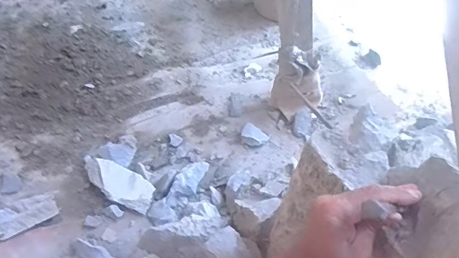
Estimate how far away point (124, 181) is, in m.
1.012
